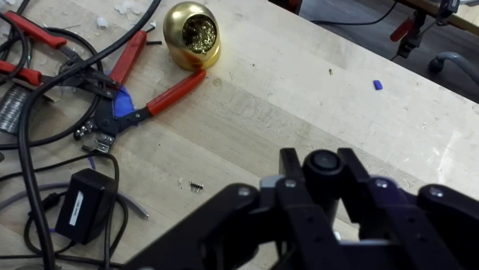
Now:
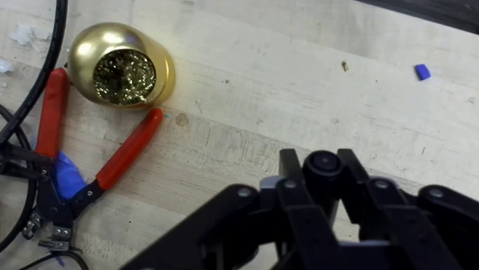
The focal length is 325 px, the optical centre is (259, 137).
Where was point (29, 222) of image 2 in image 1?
[83, 127]
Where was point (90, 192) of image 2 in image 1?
[138, 115]
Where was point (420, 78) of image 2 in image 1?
[376, 88]
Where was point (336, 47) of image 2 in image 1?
[326, 60]
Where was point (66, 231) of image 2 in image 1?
[110, 139]
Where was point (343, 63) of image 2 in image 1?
[330, 69]
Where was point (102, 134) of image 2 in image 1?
[157, 80]
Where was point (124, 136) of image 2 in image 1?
[173, 84]
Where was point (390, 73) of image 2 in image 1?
[358, 82]
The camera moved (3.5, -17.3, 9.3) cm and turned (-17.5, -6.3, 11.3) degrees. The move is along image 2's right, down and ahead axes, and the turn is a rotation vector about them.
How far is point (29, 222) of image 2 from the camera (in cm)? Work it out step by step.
Same point in image 1: (83, 127)
Lens distortion: small
Corrected for the turn = (83, 127) rotated by (17.5, 6.3, -11.3) degrees = (113, 59)
Parallax in y = 59 - 222 = -163 px
Pixels from centre = 59 - 137 = -78 px
Depth = (focal length · move down - pixels from centre · move ahead) / parallax = (325 · (-17.3) - (-78) · 9.3) / (-163) = (-5622.5 - (-725.4)) / (-163) = -4897.1 / (-163) = 30.0 cm
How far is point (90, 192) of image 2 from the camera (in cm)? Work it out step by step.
Same point in image 1: (138, 115)
Lens distortion: small
Corrected for the turn = (138, 115) rotated by (17.5, 6.3, -11.3) degrees = (160, 35)
Parallax in y = 35 - 192 = -157 px
Pixels from centre = 35 - 137 = -102 px
Depth = (focal length · move down - pixels from centre · move ahead) / parallax = (325 · (-17.3) - (-102) · 9.3) / (-157) = (-5622.5 - (-948.6)) / (-157) = -4673.9 / (-157) = 29.8 cm
